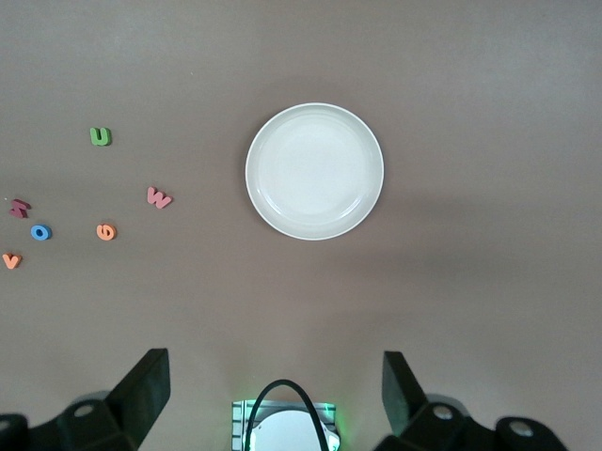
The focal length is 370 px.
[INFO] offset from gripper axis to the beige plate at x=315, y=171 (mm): right: 33; up: 98
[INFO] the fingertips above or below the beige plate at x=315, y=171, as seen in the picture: below
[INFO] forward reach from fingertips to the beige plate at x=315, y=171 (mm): 391
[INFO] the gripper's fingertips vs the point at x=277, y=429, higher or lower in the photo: higher
